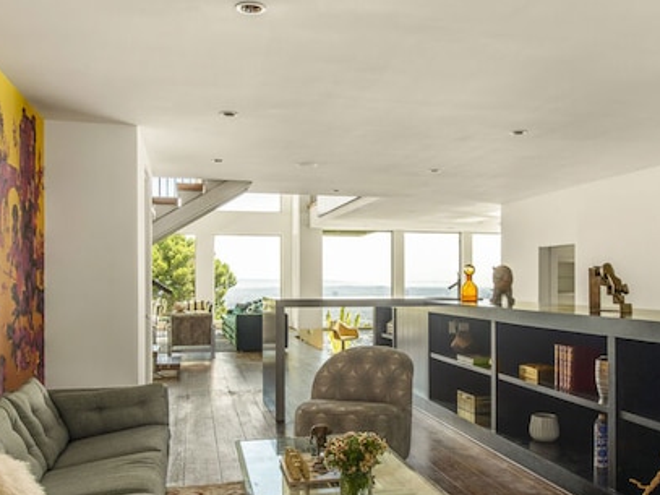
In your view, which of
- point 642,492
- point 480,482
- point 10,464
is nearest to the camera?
point 10,464

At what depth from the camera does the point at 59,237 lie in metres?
4.70

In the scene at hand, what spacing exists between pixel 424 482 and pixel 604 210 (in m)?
5.16

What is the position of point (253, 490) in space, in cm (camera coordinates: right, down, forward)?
(-33, 106, 292)

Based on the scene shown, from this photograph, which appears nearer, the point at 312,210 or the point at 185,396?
the point at 185,396

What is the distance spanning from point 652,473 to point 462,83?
7.86 ft

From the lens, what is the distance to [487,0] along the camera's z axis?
2.67 meters

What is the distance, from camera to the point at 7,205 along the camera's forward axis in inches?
152

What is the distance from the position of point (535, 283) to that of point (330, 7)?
21.5 ft

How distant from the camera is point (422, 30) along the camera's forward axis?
9.85ft

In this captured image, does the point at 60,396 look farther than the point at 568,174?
No

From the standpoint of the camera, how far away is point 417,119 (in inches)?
182

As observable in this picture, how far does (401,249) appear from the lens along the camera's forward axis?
15.4 metres

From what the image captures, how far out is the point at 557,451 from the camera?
14.4ft

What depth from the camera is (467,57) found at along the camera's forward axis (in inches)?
132

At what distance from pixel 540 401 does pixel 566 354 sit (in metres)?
0.79

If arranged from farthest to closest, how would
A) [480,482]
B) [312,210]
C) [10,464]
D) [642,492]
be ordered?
[312,210], [480,482], [642,492], [10,464]

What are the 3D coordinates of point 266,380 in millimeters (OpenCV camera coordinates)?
(-653, 1388, 7008)

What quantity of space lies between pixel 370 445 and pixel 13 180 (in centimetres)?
264

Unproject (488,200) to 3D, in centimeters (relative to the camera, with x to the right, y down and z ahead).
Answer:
(216, -63, 906)

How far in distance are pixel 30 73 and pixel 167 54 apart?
901 millimetres

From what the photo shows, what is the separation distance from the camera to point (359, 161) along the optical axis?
6.26m

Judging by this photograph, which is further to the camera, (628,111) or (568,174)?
(568,174)
